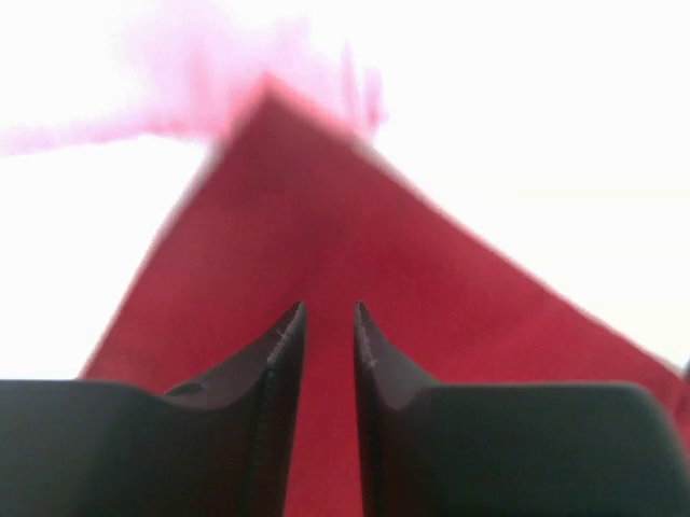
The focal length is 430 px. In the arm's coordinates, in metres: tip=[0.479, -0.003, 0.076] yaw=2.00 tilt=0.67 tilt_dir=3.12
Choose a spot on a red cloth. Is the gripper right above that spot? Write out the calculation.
Red cloth: at (295, 218)
Spot straight below the gripper: (292, 263)
Error right in the picture: about 0.002 m
Error up in the picture: about 0.022 m
Picture right, in the arm's axes = (cos(yaw), sin(yaw)) = (cos(2.00), sin(2.00)) = (-0.416, 0.909)
Picture up, in the arm's axes = (-sin(yaw), cos(yaw)) = (-0.909, -0.416)
Move = error right * picture right + error up * picture up = 0.002 * (-0.416, 0.909) + 0.022 * (-0.909, -0.416) = (-0.021, -0.007) m
Target = tip + move = (0.479, -0.003) + (-0.021, -0.007) = (0.458, -0.010) m
Distance to move = sqrt((-0.021)^2 + (-0.007)^2) = 0.022 m
Lined up (within 0.02 m)? 0.022 >= 0.02, so no
